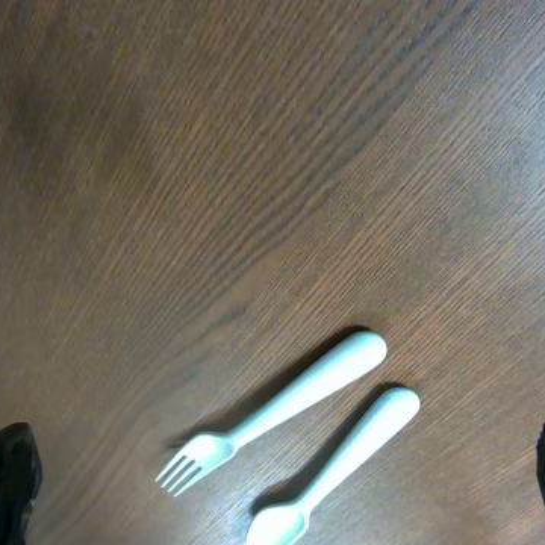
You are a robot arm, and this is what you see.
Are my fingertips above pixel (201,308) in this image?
no
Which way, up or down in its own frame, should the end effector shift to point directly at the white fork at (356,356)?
down
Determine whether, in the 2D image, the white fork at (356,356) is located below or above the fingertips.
above
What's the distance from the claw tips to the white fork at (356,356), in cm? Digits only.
15.7
